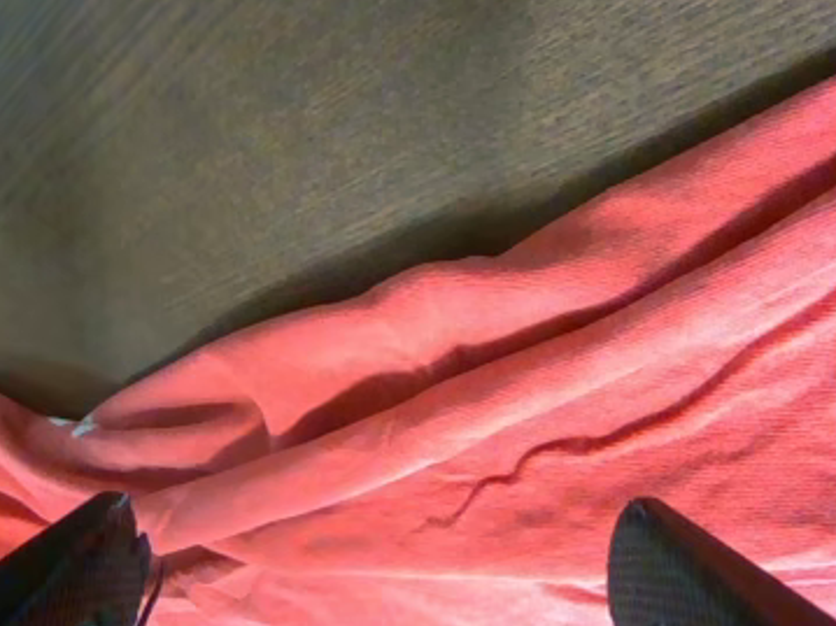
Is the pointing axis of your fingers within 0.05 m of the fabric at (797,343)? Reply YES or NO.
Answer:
NO.
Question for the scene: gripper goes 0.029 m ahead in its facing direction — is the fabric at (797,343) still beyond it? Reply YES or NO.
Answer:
YES.
